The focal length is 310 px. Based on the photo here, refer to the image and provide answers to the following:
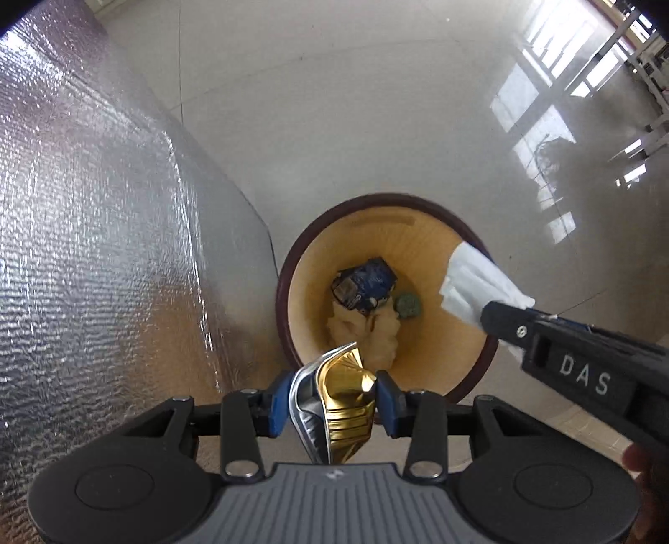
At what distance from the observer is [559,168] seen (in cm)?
57.3

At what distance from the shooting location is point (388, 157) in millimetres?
588

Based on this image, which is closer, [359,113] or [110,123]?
[110,123]

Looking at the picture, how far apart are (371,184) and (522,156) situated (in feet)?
1.279

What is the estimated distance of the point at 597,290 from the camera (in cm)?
55.8

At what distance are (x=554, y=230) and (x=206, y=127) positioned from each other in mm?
848

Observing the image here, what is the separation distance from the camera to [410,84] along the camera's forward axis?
596mm

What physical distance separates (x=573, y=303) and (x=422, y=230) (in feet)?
1.617

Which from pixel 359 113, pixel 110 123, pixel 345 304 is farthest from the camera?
pixel 359 113

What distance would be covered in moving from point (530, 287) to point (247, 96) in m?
0.783

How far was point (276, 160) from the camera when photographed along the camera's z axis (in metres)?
0.596

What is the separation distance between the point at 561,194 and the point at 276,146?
0.679 m

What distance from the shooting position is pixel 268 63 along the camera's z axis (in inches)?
24.17

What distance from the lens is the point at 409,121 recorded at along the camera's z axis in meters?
0.591

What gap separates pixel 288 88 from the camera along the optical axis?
0.606 metres

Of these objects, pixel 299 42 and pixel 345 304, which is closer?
pixel 345 304

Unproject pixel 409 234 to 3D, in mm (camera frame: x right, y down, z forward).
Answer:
(95, -90, 383)

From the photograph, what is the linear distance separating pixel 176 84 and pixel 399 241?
30.73 inches

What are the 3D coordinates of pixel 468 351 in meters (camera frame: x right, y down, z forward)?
(0.166, 0.056, 0.356)

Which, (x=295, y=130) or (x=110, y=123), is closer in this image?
(x=110, y=123)

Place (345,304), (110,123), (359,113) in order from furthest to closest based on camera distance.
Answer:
(359,113)
(345,304)
(110,123)

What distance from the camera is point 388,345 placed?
52.5cm

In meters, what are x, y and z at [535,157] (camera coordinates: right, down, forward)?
(0.489, -0.358, 0.576)
